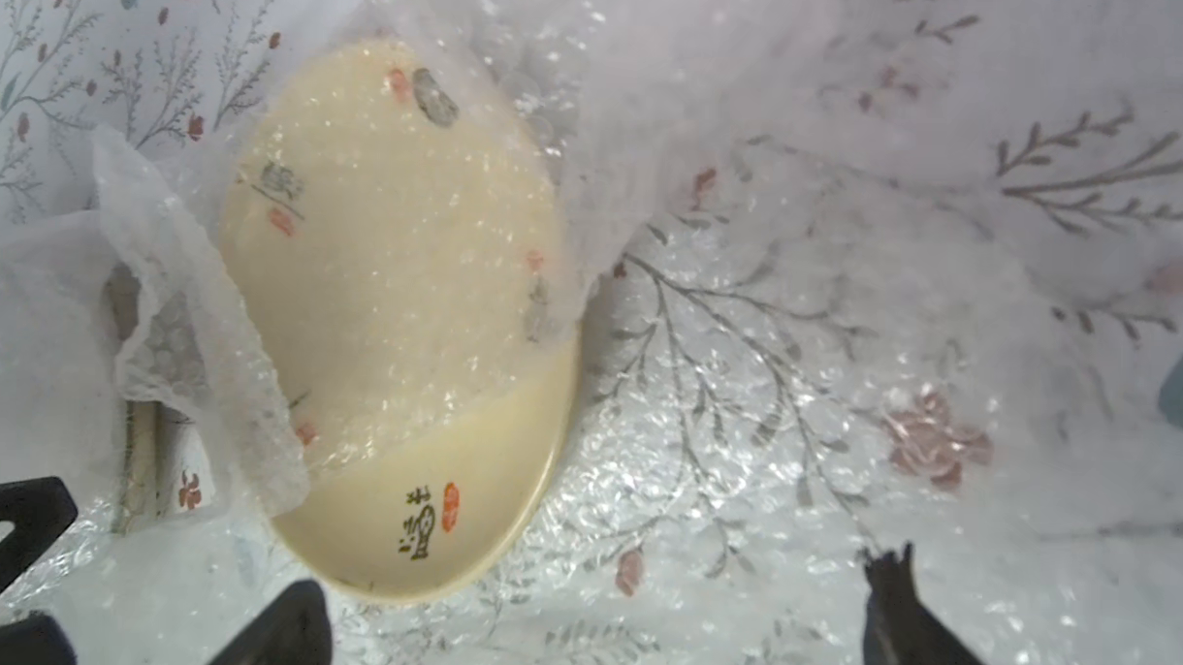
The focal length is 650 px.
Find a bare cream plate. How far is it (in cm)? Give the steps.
Pixel: (389, 239)
Edge pixels: (354, 43), (459, 585)
Span in the image = √((459 - 354)² + (585 - 43)²) = 552 px
True span ≈ 15.9 cm
Depth = focal length × true span / span in the image = 650 × 15.9 / 552 = 18.7 cm
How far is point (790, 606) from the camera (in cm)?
14.7
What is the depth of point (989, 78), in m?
0.129
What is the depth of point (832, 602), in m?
0.142
